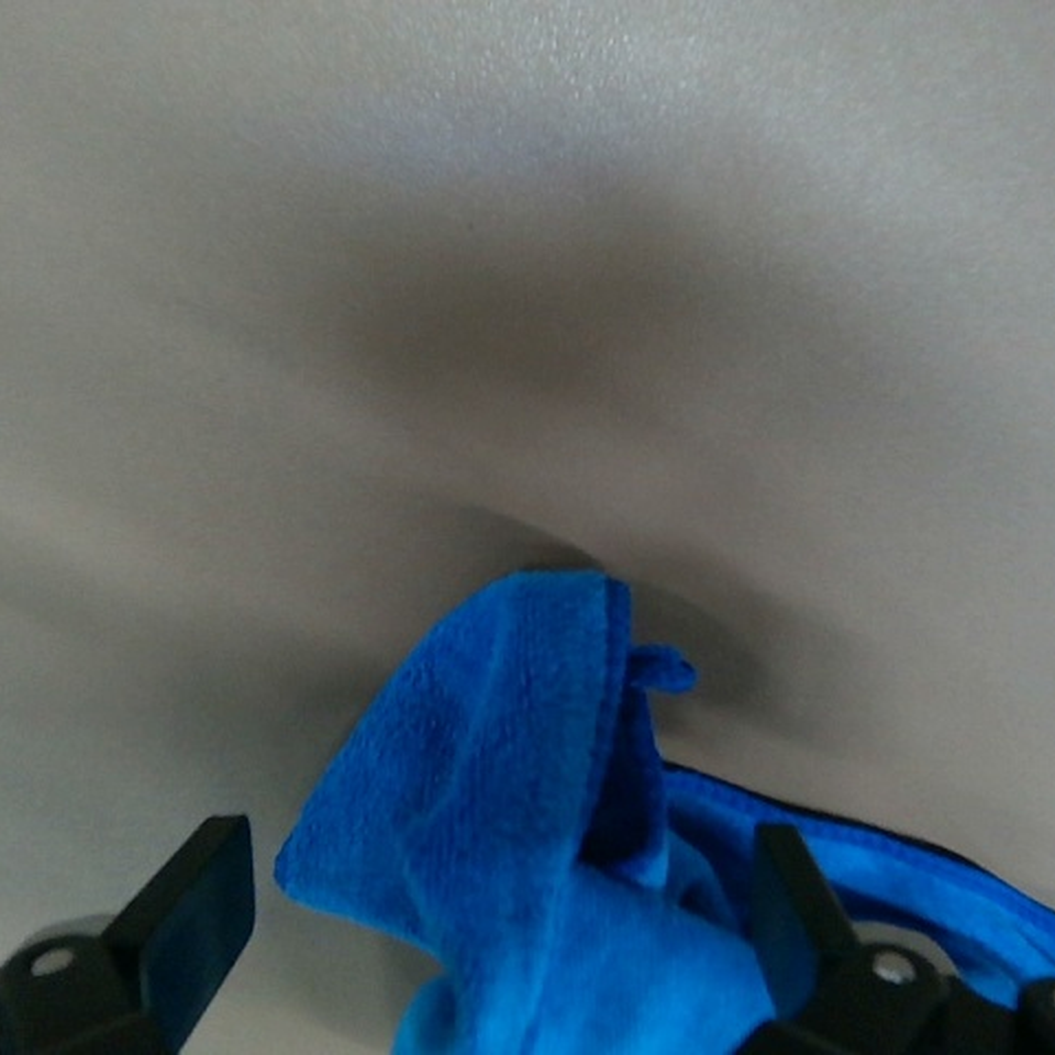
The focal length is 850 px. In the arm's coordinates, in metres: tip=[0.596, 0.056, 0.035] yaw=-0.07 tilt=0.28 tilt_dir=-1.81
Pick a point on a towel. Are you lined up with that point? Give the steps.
Towel: pixel (497, 814)
Where the gripper would land: (510, 840)
Gap right in the image: about -0.001 m
Gap up in the image: about 0.012 m
Image right, in the arm's axes = (cos(yaw), sin(yaw)) = (cos(-0.07), sin(-0.07)) = (0.998, -0.070)
Image up, in the arm's axes = (-sin(yaw), cos(yaw)) = (0.070, 0.998)
Move = gap right * image right + gap up * image up = -0.001 * (0.998, -0.070) + 0.012 * (0.070, 0.998) = (0.000, 0.012) m
Target = tip + move = (0.596, 0.056) + (0.000, 0.012) = (0.596, 0.068) m
Distance to move = sqrt(0.000^2 + 0.012^2) = 0.012 m
Lined up (within 0.02 m)? 0.012 < 0.02, so yes
